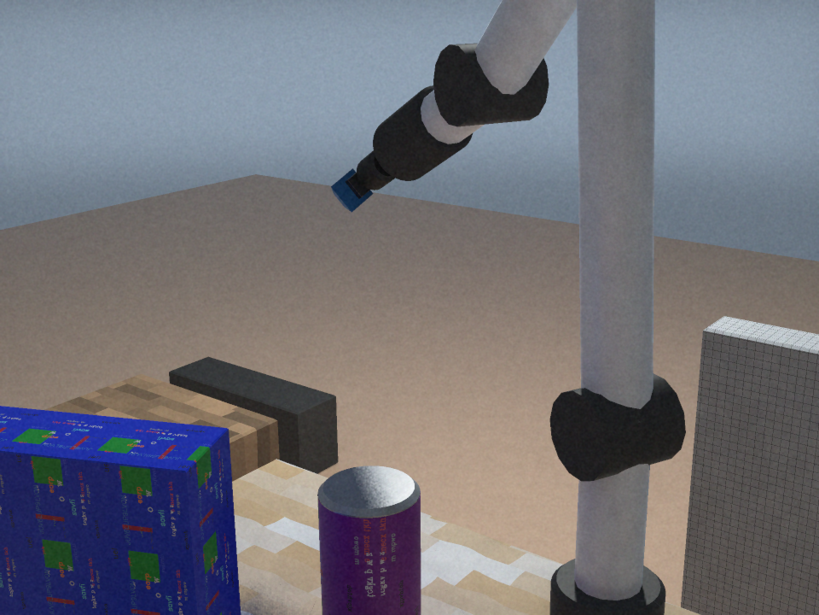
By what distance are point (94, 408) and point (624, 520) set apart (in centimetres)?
146.7

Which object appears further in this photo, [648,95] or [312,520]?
[312,520]

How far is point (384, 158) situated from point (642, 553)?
0.407 metres

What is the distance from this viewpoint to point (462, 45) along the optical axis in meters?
0.825

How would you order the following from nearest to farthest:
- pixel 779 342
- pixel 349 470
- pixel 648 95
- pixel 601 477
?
pixel 648 95 < pixel 601 477 < pixel 349 470 < pixel 779 342

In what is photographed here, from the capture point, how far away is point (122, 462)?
1.968ft

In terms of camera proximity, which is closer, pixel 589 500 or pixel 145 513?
pixel 145 513

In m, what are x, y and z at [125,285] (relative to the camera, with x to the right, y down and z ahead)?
(-1.197, -0.092, 4.516)

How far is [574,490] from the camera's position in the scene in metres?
2.744

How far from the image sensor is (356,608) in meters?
0.760

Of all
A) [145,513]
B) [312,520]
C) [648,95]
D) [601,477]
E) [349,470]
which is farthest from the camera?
[312,520]

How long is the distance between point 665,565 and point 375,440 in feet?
3.110

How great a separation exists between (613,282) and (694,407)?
2665 mm

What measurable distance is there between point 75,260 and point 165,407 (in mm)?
3102

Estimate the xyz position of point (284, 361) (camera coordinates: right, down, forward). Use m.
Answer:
(-0.426, 0.184, 3.644)

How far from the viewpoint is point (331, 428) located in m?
2.853

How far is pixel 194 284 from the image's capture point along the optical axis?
4519mm

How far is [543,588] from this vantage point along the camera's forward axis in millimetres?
839

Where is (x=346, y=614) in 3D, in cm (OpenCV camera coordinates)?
(-4.5, 21.9, 76.4)

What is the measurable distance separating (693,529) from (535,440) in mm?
1159

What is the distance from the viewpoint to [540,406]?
326.4cm

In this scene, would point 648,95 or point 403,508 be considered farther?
point 403,508

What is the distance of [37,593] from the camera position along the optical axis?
2.102ft
